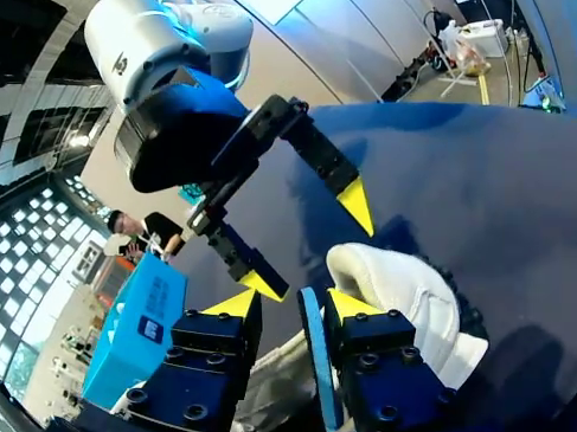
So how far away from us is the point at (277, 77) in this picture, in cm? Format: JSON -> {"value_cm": 178}
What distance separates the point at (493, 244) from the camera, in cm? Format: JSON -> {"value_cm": 15}
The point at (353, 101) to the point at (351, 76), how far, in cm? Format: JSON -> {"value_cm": 23}
